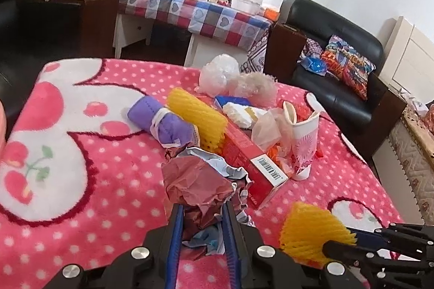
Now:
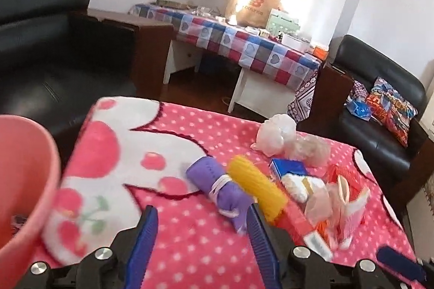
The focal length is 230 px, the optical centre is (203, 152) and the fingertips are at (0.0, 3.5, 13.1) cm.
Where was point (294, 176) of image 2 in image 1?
[236, 105]
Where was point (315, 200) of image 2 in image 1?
[260, 126]
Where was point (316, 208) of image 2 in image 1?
[263, 133]
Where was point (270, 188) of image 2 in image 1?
[209, 113]
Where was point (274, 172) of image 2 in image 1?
[217, 105]
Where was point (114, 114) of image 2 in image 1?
[58, 74]
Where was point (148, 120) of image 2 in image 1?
[91, 75]
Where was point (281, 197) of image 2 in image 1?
[221, 120]
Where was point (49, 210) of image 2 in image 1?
out of view
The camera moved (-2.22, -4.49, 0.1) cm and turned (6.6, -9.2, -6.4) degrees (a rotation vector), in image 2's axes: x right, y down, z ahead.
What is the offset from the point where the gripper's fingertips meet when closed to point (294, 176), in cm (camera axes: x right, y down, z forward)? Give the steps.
Same point in image 1: (236, 105)
Lens distortion: too large to triangulate
Estimated depth ~ 24.4 cm
Right of the camera ~ 10.2 cm
Down from the camera ~ 2.7 cm
From the fingertips = (right, down, depth) - fingertips = (10.2, 2.7, 24.4) - (0.0, 3.5, 13.1) = (10.2, -0.8, 11.3) cm
Would closing now pinch that exact spot? no
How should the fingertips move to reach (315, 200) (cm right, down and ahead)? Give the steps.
Same point in image 1: (260, 126)
Lens distortion: too large to triangulate
Estimated depth ~ 22.5 cm
Right of the camera ~ 12.1 cm
Down from the camera ~ 5.2 cm
From the fingertips = (right, down, depth) - fingertips = (12.1, 5.2, 22.5) - (0.0, 3.5, 13.1) = (12.1, 1.7, 9.4) cm
Would closing now pinch that exact spot? no
